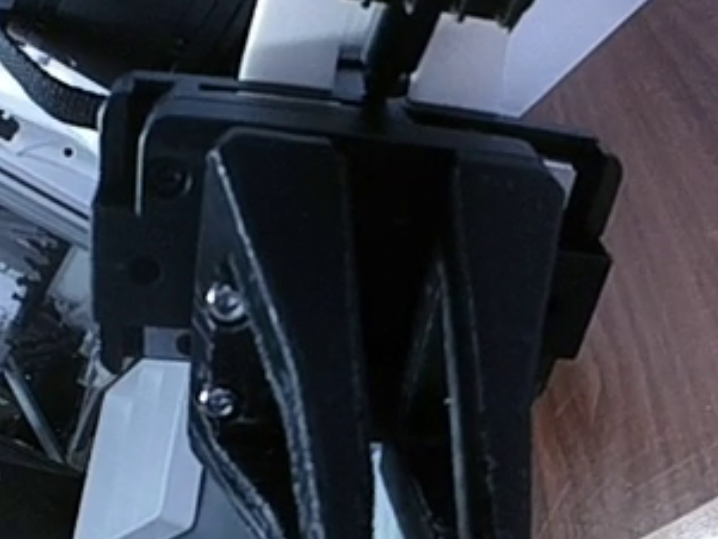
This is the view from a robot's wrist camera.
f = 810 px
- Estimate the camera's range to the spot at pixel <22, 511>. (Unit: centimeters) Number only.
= 152.5
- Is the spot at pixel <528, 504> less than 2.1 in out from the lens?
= Nope
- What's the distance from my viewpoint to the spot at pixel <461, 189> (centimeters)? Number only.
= 12.7
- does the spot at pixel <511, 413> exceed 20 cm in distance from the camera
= Nope
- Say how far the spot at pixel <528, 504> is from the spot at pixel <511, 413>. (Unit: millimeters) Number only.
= 13
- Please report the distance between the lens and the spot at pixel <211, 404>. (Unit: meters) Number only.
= 0.142
